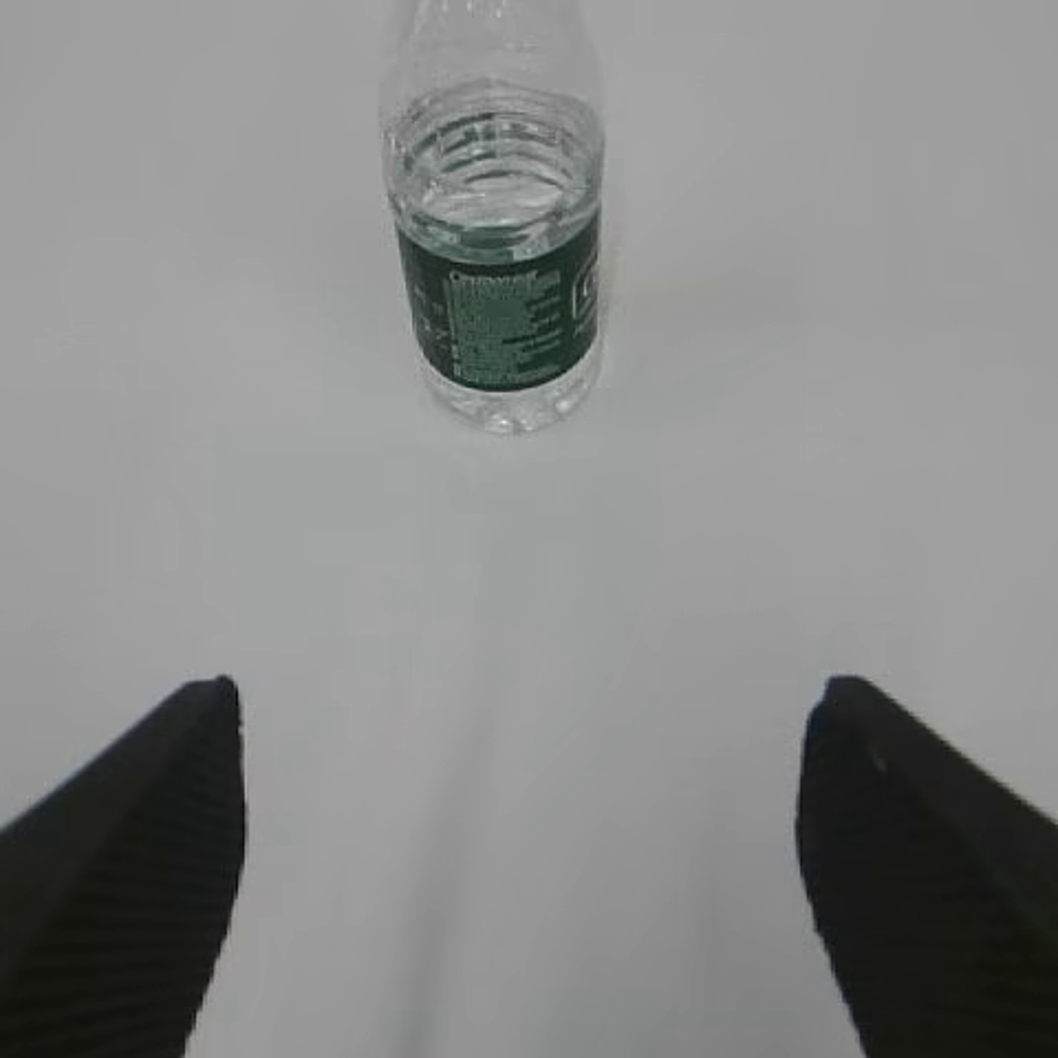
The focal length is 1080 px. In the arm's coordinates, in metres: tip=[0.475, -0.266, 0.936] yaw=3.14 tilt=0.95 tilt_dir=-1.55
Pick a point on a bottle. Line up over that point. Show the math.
Bottle: pixel (492, 219)
Where the gripper would land: (529, 931)
Gap right in the picture: about -0.005 m
Gap up in the picture: about 0.159 m
Picture right, in the arm's axes = (cos(yaw), sin(yaw)) = (cos(3.14), sin(3.14)) = (-1.000, 0.002)
Picture up, in the arm's axes = (-sin(yaw), cos(yaw)) = (-0.002, -1.000)
Move = gap right * picture right + gap up * picture up = -0.005 * (-1.000, 0.002) + 0.159 * (-0.002, -1.000) = (0.005, -0.159) m
Target = tip + move = (0.475, -0.266) + (0.005, -0.159) = (0.480, -0.425) m
Distance to move = sqrt(0.005^2 + (-0.159)^2) = 0.159 m
Lined up before moving (within 0.02 m)? 0.159 >= 0.02, so no
